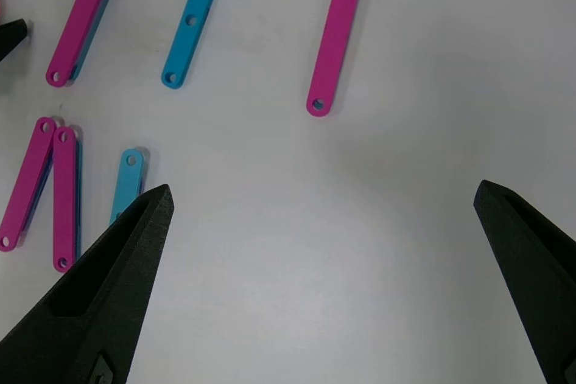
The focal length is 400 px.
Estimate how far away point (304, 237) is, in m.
0.323
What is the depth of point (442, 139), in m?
0.306
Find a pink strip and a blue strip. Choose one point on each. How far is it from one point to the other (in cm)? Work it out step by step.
Pink strip: at (39, 146), depth: about 35.1 cm
Blue strip: at (175, 67), depth: about 33.1 cm
Gap across the image: about 14.2 cm
Depth gap = 35.1 - 33.1 = 2.0 cm
Distance = sqrt(gap across the image^2 + depth gap^2) = sqrt(14.2^2 + 2.0^2) = 14.3 cm
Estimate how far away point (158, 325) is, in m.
0.345
